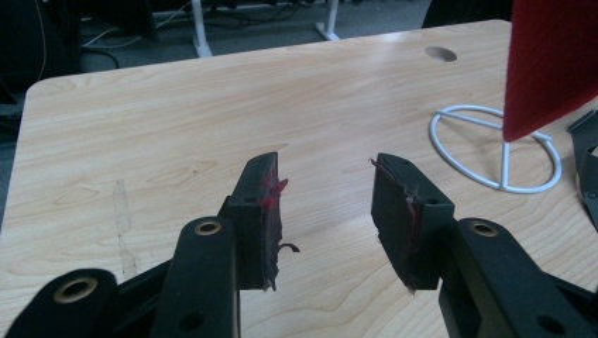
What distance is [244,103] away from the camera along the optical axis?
1.154ft

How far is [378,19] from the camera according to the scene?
2.086 metres

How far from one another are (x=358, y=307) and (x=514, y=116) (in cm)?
15.6

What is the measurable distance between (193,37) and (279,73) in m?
1.391

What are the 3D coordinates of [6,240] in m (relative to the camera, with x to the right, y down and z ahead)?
(-0.211, 0.051, 0.220)

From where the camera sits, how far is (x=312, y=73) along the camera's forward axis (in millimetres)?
409

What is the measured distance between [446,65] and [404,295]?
1.232ft

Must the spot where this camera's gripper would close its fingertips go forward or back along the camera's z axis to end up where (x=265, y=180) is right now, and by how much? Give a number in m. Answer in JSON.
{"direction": "back", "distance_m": 0.024}

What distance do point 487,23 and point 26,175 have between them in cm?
74.8

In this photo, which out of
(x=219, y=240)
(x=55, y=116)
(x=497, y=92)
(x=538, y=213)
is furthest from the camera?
(x=497, y=92)

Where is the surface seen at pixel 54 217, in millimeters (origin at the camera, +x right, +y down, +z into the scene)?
(-189, 37, 234)

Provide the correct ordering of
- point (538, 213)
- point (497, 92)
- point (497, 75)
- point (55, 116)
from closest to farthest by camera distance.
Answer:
point (538, 213) < point (55, 116) < point (497, 92) < point (497, 75)

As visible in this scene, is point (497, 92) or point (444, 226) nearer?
point (444, 226)

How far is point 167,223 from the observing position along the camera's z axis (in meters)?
0.239

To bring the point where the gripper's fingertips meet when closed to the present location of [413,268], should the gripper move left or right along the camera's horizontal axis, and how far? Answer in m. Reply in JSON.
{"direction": "right", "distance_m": 0.020}

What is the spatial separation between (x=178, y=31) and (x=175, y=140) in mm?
1702

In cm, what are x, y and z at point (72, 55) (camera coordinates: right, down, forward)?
(-96.3, -48.5, 129.1)

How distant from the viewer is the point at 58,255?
0.705 ft

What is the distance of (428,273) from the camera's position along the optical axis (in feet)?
0.263

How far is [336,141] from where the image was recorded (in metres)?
0.321

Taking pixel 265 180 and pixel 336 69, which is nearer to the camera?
pixel 265 180

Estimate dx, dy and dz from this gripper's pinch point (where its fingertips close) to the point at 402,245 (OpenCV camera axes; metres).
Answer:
(0.018, 0.019, -0.028)

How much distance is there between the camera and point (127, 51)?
1540mm

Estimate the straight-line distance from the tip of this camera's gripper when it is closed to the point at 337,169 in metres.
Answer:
0.184

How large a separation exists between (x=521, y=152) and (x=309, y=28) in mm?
1771

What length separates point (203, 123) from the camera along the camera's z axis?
32.3 cm
